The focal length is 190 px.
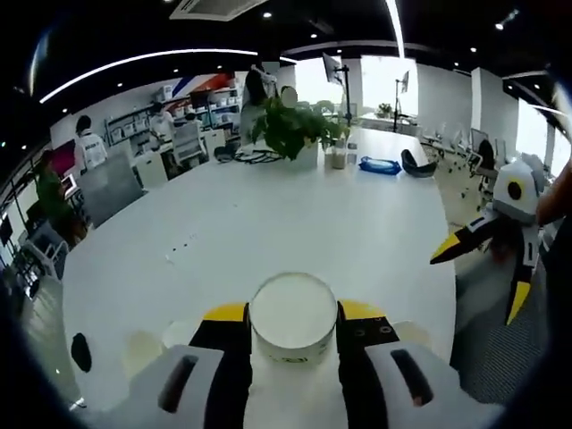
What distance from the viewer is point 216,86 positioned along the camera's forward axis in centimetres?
451.3

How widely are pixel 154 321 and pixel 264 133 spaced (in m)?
0.737

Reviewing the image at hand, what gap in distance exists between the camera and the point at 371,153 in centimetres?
93.4

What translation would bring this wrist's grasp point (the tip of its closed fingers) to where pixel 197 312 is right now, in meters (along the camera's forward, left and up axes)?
(0.148, 0.163, -0.123)

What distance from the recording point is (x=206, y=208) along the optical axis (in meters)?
0.574

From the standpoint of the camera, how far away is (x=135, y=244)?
440 mm

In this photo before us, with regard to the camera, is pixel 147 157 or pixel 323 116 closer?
pixel 323 116

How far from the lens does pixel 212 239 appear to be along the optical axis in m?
0.441

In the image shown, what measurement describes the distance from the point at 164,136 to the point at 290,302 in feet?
12.806

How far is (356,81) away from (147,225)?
5851 mm

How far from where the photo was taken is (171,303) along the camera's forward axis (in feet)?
0.930

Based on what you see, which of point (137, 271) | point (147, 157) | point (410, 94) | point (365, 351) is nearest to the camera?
point (365, 351)

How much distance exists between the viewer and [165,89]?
3.197 meters

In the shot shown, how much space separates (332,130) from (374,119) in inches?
116.41

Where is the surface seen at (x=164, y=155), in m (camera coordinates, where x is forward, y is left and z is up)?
(2.252, 1.859, 0.859)

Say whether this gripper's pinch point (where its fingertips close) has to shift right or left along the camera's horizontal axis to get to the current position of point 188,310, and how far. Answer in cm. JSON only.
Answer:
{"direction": "left", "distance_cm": 18.4}

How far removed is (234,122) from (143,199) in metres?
5.240

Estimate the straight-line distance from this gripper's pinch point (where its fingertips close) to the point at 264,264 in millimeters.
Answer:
251

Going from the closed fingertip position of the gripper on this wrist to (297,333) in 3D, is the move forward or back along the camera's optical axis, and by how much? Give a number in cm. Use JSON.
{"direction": "back", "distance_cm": 3.6}

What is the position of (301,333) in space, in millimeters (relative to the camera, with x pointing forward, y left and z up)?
(88, -6, -65)

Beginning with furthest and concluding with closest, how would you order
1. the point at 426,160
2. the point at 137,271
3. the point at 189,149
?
the point at 189,149, the point at 426,160, the point at 137,271

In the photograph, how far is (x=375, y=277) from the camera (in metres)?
0.309

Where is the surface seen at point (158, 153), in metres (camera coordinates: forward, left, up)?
(2.063, 1.836, 0.846)

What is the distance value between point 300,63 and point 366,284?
6501mm

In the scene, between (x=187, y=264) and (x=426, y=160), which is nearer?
(x=187, y=264)

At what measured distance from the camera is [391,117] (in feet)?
10.323
